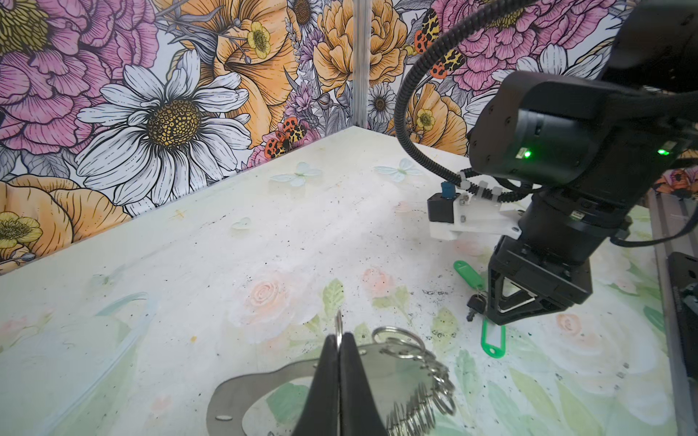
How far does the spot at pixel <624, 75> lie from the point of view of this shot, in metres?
Around 0.175 metres
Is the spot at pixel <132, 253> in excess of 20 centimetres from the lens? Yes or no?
Yes
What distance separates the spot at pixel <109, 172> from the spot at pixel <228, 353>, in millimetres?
Around 410 millimetres
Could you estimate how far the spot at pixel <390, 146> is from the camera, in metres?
Around 0.699 metres
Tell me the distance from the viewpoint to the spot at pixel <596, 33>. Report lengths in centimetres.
Around 45.7 centimetres
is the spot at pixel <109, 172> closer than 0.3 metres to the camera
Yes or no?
No
